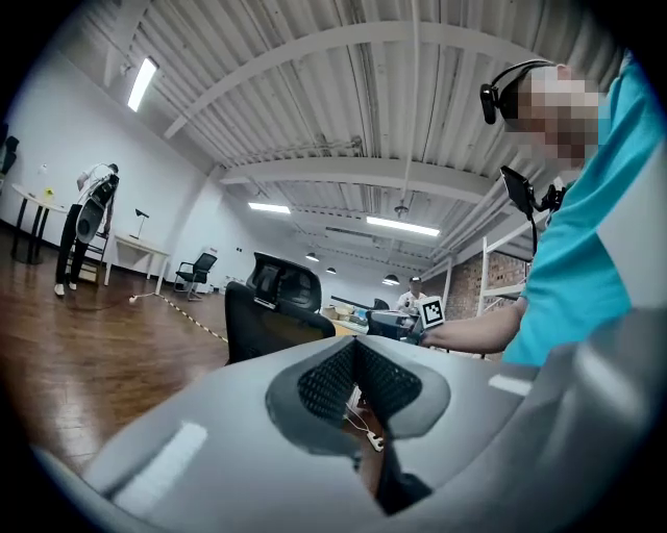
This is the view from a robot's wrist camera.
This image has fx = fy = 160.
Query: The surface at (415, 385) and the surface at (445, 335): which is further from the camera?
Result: The surface at (445, 335).
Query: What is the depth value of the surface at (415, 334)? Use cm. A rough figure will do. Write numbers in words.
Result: Thirty-four centimetres.
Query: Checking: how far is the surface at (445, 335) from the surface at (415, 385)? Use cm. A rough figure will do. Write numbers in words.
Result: Thirty-nine centimetres.
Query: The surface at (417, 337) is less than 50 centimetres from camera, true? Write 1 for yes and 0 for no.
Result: 1
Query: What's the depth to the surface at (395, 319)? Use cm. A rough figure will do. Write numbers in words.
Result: Thirty-seven centimetres.
